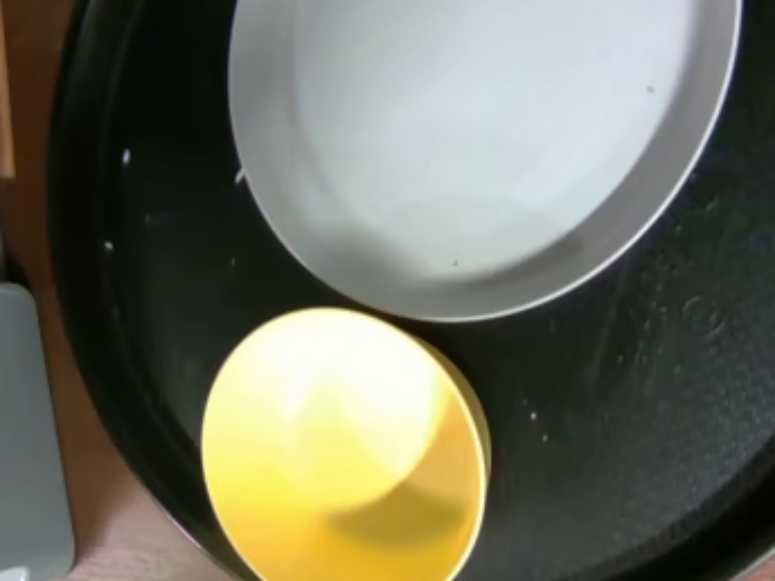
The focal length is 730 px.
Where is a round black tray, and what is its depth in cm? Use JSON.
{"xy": [697, 390], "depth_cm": 25.4}
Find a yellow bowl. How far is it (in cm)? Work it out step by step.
Location: (345, 435)
Edge pixels: (203, 465), (487, 465)
Apparent span = 487 − 203 = 284 px
Real span ≈ 11.5 cm
Depth = focal length × real span / apparent span = 730 × 11.5 / 284 = 29.6 cm
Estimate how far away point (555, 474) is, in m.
0.282
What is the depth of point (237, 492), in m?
0.308
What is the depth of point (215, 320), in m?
0.349
